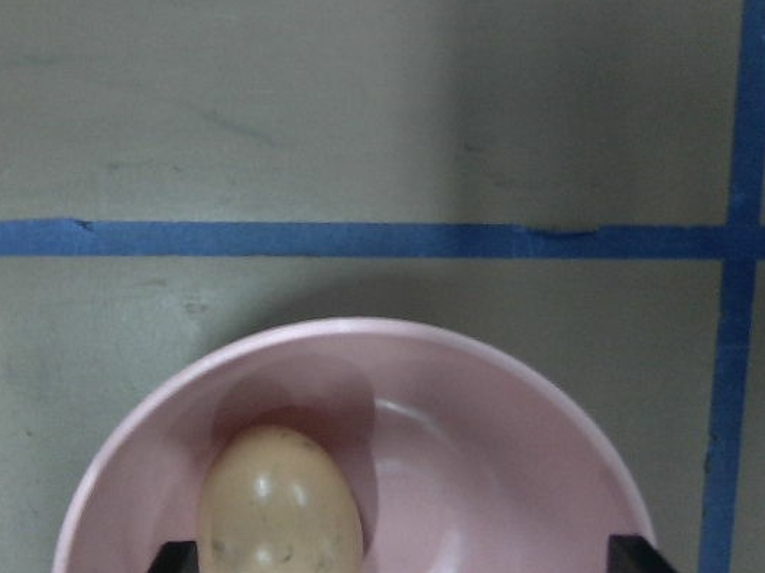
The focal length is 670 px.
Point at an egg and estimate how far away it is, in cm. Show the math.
Location: (278, 527)
Endpoints: (198, 536), (362, 536)
Size in pixels = 362 - 198 = 164 px
Real size ≈ 4.1 cm
Distance from the camera = focal length * real size / size in pixels = 670 * 4.1 / 164 = 16.7 cm
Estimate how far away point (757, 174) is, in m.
0.190
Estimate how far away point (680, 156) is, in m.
0.189
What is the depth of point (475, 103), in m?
0.187
